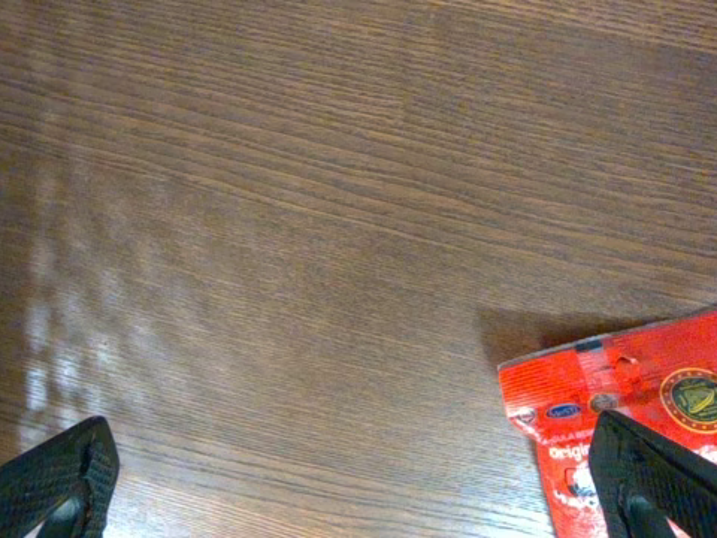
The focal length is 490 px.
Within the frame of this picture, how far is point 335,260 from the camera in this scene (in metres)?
0.247

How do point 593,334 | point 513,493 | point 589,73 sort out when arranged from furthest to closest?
point 513,493
point 593,334
point 589,73

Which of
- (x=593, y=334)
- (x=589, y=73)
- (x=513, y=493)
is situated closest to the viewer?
(x=589, y=73)

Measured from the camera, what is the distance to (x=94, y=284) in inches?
10.53

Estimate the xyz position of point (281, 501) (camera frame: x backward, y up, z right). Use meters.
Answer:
(-0.277, -0.133, -0.044)

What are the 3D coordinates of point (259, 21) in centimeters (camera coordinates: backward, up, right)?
(-23.0, 11.8, -4.7)

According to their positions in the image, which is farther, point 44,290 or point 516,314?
point 44,290

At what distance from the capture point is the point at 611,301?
0.232 metres

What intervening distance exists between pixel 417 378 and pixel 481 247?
75 millimetres

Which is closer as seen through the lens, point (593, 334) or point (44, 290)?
point (593, 334)

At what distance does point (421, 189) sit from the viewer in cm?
23.5

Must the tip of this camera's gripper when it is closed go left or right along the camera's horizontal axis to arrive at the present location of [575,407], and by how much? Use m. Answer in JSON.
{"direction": "right", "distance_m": 0.097}

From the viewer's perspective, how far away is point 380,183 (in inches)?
9.32

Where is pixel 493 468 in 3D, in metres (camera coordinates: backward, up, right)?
(-0.256, -0.106, 0.072)

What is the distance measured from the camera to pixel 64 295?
27.1 centimetres

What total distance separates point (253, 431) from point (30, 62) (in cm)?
22.8

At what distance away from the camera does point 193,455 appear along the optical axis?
0.914 feet

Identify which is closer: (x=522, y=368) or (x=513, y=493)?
(x=522, y=368)

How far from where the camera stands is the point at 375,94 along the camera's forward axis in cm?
23.0

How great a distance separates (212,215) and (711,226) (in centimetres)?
23.9

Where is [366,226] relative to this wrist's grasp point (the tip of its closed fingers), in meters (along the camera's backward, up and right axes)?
(-0.146, 0.055, 0.005)

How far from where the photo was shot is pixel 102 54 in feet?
0.798

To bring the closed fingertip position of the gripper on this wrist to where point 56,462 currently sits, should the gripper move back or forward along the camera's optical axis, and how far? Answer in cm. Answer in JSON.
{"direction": "back", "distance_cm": 2.0}

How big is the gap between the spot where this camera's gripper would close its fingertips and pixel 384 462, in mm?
184

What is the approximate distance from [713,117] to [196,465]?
1.039 ft

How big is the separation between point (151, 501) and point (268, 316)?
0.465 feet
